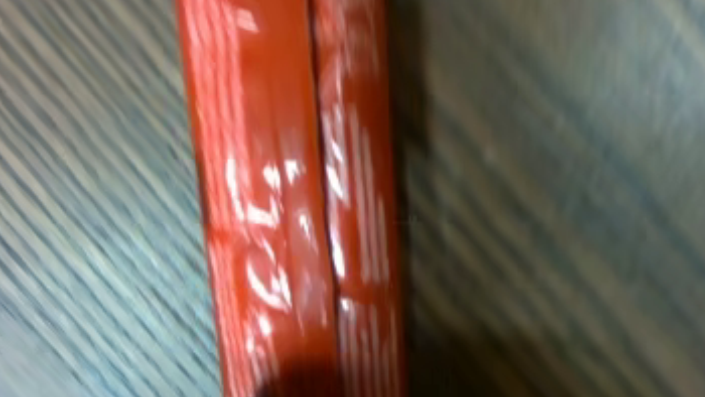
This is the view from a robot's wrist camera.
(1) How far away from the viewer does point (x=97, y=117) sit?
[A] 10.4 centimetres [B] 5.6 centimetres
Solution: [A]
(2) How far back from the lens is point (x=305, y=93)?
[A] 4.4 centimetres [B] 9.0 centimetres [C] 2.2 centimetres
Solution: [B]
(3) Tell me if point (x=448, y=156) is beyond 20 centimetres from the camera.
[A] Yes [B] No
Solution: [B]
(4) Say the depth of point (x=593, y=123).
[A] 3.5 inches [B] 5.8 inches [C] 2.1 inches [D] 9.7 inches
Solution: [A]
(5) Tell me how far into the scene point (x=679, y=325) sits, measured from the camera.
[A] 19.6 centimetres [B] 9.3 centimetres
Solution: [B]
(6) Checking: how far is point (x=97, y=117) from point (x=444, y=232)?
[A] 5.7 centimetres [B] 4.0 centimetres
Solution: [A]
